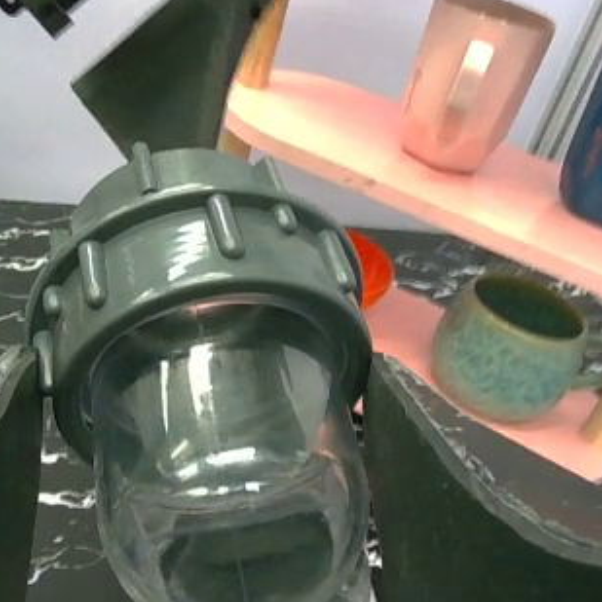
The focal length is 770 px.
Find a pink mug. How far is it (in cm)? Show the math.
Position in the image: (482, 49)
Edge pixels: (444, 168), (500, 0)
Size in pixels = sqrt((500 - 444)^2 + (168 - 0)^2) = 177 px
Physical size ≈ 11.5 cm
Depth = focal length * physical size / size in pixels = 770 * 11.5 / 177 = 50.0 cm
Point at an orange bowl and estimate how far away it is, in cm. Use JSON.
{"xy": [378, 267], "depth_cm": 63.6}
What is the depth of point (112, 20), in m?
0.729
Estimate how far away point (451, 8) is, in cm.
49.1
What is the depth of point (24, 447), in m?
0.111
